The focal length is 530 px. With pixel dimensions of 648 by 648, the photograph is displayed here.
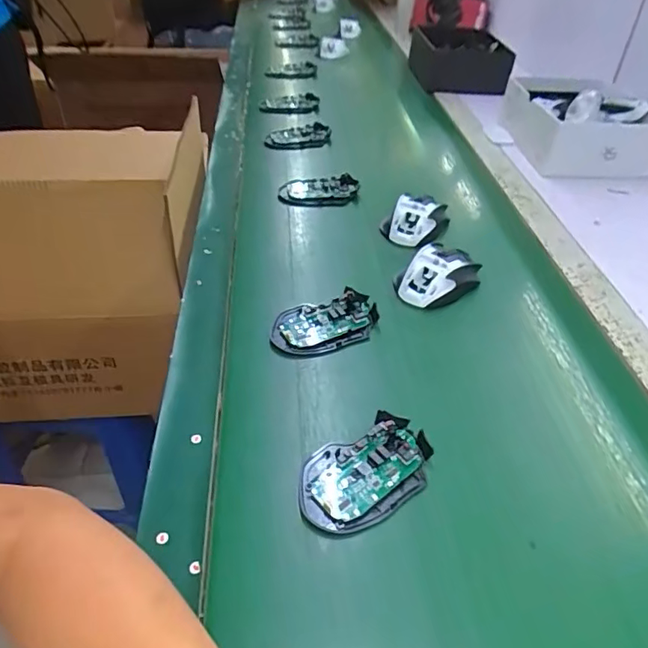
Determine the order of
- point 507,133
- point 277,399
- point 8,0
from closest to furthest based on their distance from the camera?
1. point 277,399
2. point 507,133
3. point 8,0

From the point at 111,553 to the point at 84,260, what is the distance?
0.426 meters

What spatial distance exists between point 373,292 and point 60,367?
466mm

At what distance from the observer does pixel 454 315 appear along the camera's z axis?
587 millimetres

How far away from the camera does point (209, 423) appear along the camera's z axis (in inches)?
18.01

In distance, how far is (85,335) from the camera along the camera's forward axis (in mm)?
719

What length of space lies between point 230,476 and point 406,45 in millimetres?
1411

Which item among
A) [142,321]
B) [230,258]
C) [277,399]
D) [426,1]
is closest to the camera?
[277,399]

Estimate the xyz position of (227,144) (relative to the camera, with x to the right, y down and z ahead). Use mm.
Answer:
(-167, -311, 912)

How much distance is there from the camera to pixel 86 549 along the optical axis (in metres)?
0.322

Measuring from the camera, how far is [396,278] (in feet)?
2.025

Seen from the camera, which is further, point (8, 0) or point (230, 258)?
point (8, 0)

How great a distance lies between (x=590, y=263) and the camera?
669 millimetres

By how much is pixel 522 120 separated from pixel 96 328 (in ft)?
2.677

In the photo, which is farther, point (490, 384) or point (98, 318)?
point (98, 318)

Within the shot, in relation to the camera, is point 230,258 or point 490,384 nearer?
point 490,384

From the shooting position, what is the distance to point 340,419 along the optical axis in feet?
1.515

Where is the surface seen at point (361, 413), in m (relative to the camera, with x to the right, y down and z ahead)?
(0.034, 0.080, 0.467)

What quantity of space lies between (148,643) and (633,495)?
37.2 cm

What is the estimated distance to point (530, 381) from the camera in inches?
19.91

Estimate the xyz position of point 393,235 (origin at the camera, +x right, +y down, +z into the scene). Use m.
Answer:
(0.091, -0.117, 0.690)

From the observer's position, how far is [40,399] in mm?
784

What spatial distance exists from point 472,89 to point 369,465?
1.038 metres
